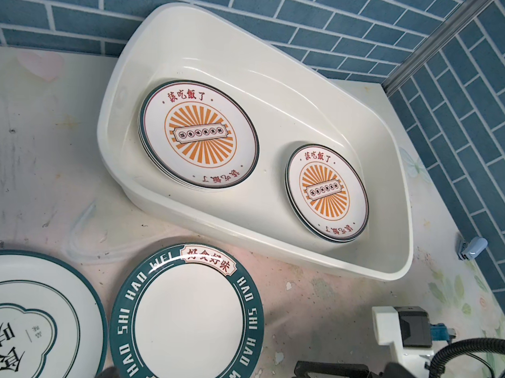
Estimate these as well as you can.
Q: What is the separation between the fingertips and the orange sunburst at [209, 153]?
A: 13.8 inches
